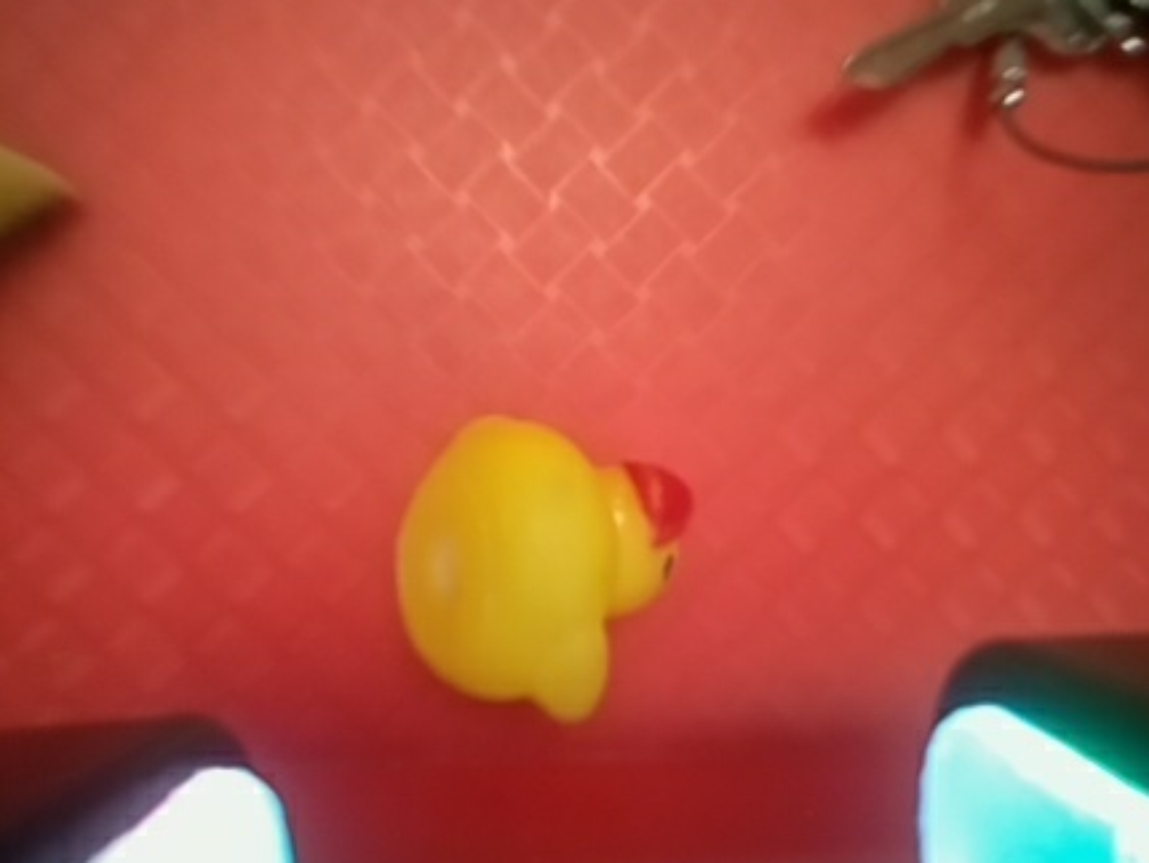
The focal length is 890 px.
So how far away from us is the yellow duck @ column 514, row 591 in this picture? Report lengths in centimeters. About 9.2 centimeters.
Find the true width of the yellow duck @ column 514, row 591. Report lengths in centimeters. About 2.8 centimeters.
